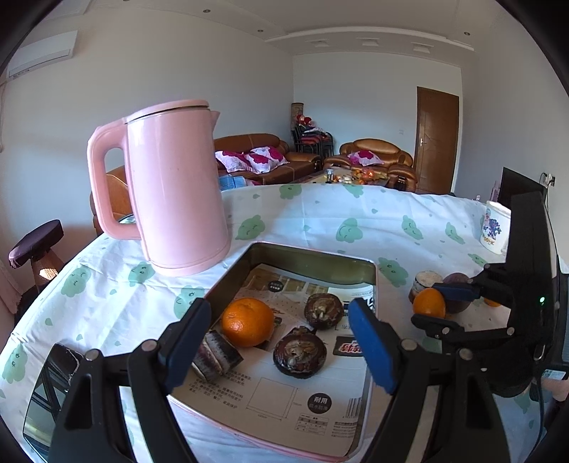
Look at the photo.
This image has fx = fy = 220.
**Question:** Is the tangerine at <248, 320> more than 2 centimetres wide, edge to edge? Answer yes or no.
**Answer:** yes

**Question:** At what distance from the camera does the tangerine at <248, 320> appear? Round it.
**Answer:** 17 centimetres

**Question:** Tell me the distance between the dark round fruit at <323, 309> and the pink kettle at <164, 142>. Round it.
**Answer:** 25 centimetres

